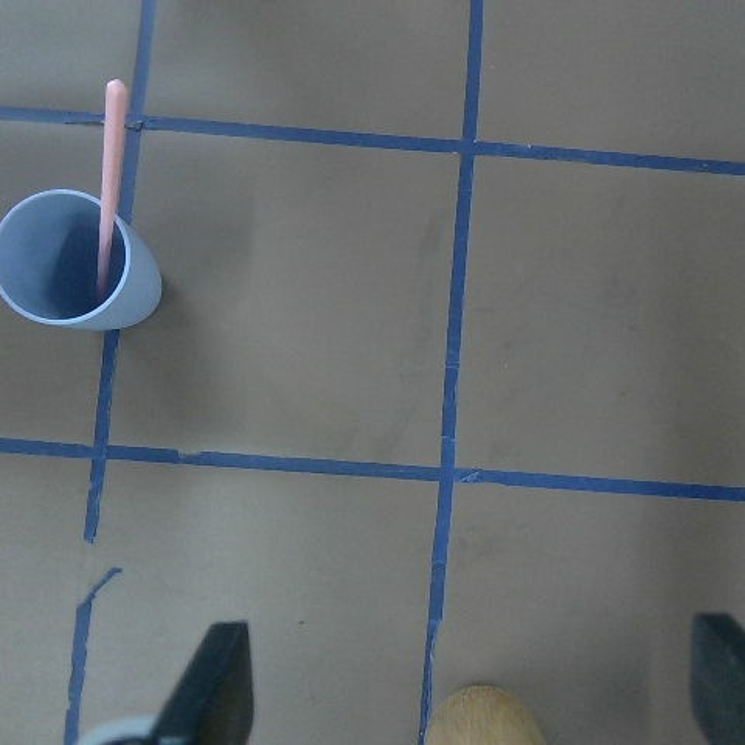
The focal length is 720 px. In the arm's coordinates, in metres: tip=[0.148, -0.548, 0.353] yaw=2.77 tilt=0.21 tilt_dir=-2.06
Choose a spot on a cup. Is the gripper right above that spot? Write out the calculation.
Cup: pixel (75, 263)
Spot straight below the gripper: (421, 510)
Gap right in the image: about -0.234 m
Gap up in the image: about 0.172 m
Image right, in the arm's axes = (cos(yaw), sin(yaw)) = (cos(2.77), sin(2.77)) = (-0.932, 0.363)
Image up, in the arm's axes = (-sin(yaw), cos(yaw)) = (-0.363, -0.932)
Move = gap right * image right + gap up * image up = -0.234 * (-0.932, 0.363) + 0.172 * (-0.363, -0.932) = (0.156, -0.245) m
Goal = tip + move = (0.148, -0.548) + (0.156, -0.245) = (0.304, -0.793) m
Length of the move = sqrt(0.156^2 + (-0.245)^2) = 0.290 m
Lined up (within 0.02 m)? 0.290 >= 0.02, so no
